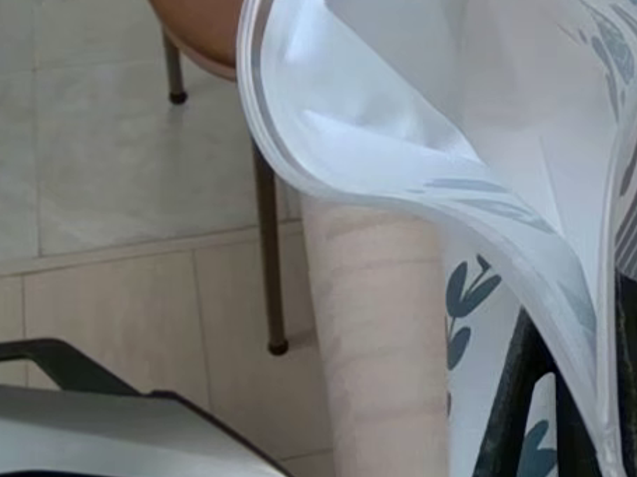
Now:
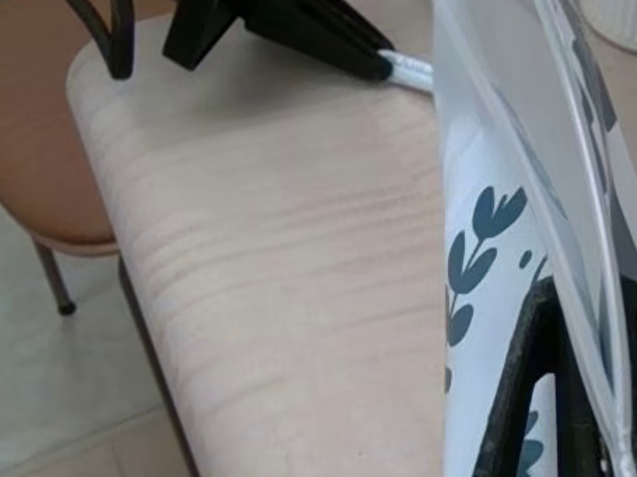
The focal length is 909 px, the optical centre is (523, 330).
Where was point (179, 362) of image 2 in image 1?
[346, 336]
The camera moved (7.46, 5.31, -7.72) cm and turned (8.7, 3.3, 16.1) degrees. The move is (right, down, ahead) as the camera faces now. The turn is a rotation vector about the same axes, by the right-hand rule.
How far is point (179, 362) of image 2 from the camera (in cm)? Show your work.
Same point in image 1: (346, 336)
Lens distortion: small
With the camera's turn undone = (346, 336) rotated by (-8.7, -3.3, -16.1) degrees = (317, 533)
Disparity in y = 533 − 362 = 171 px
Pixels from centre = 533 − 330 = 203 px
Depth = (focal length × move down − pixels from centre × move ahead) / disparity = (909 × 5.31 − 203 × (-7.72)) / 171 = (4826.79 − (-1567.16)) / 171 = 6393.95 / 171 = 37.4 cm
